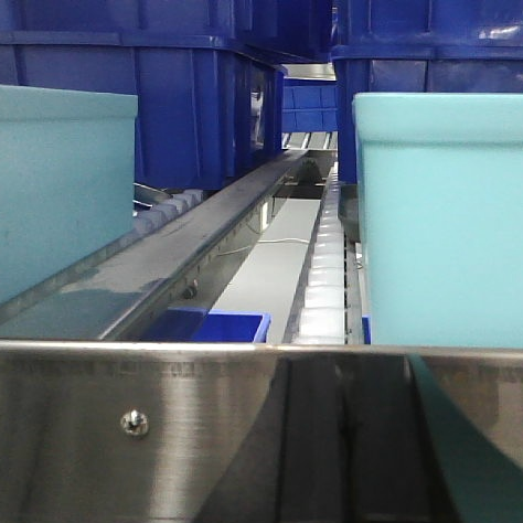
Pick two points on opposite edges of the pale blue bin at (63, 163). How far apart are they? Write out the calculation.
Actual size ≈ 10.9 cm
Endpoints: (63, 91), (63, 267)
Size in pixels = 267 − 91 = 176 px
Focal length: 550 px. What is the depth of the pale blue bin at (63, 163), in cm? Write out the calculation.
Depth = focal length × actual size / size in pixels = 550 × 10.9 / 176 = 34.1 cm
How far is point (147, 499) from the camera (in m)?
0.195
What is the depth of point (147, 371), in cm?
20.0
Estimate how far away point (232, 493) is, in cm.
7.5
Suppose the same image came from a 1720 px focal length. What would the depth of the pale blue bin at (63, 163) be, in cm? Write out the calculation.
Depth = focal length × actual size / size in pixels = 1720 × 10.9 / 176 = 106.5 cm
